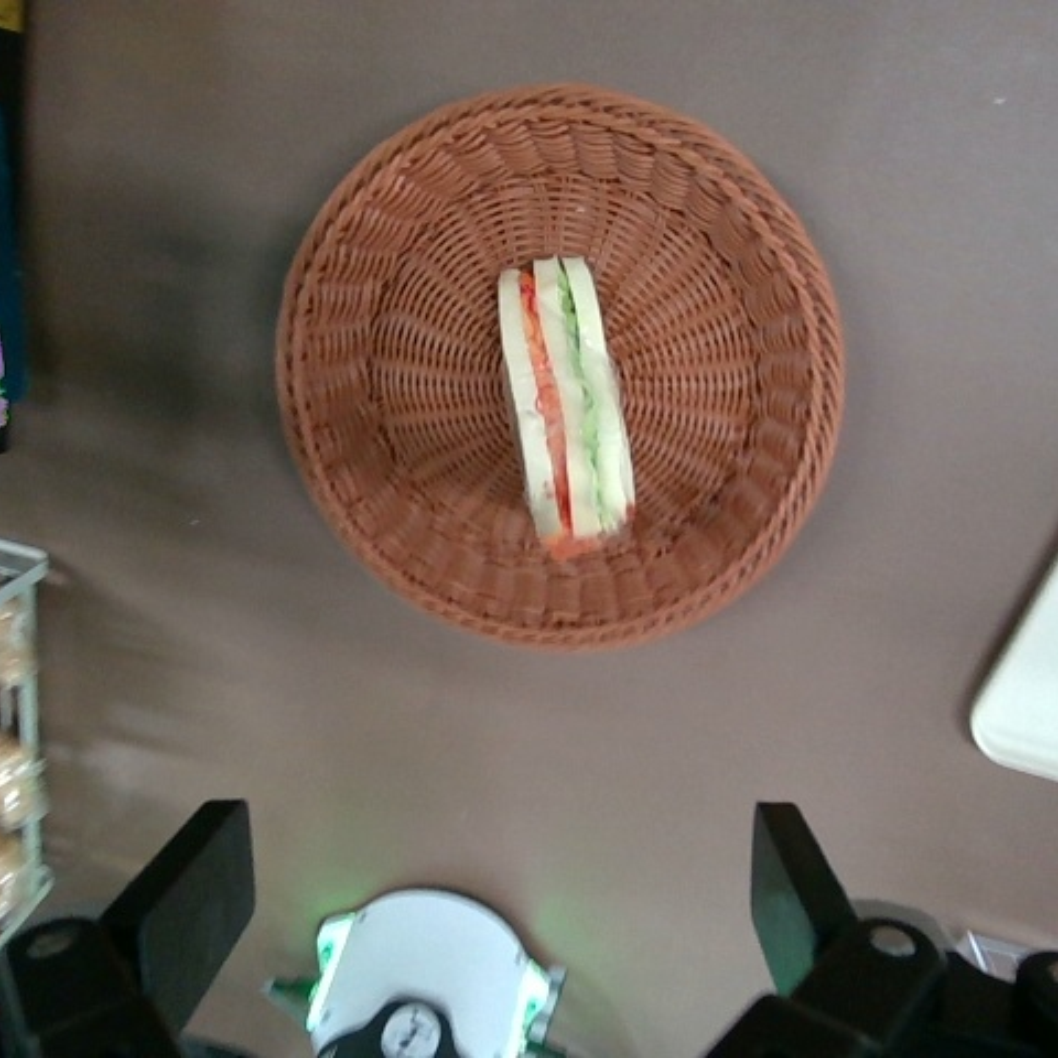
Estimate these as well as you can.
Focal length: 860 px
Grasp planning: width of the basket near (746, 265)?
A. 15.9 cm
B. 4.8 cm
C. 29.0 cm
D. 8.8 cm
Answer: C.
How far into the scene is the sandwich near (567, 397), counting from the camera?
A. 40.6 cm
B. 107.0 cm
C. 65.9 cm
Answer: A.
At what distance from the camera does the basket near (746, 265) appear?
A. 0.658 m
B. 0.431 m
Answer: B.
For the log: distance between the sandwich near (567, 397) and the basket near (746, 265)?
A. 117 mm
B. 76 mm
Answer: A.
